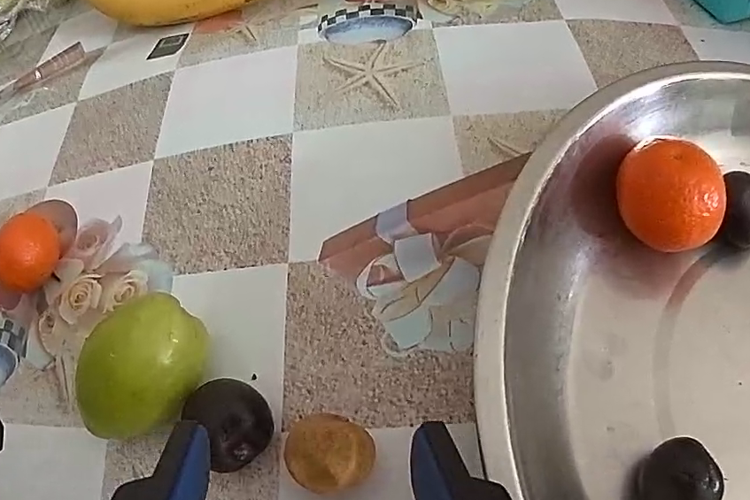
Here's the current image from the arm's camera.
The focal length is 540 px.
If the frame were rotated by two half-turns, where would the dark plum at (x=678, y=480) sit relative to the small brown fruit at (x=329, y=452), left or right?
right
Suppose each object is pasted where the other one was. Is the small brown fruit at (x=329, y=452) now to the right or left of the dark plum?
right
